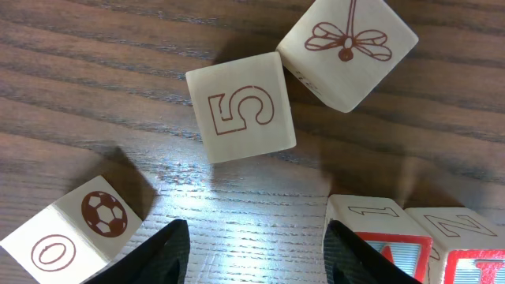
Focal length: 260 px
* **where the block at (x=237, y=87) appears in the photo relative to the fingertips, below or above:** Above.
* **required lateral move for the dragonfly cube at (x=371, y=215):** Right.
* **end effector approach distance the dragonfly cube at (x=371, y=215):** 0.7 centimetres.
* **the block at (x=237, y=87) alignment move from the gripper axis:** Left 0.4 centimetres and up 5.3 centimetres.
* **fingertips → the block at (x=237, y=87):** 5.3 centimetres.
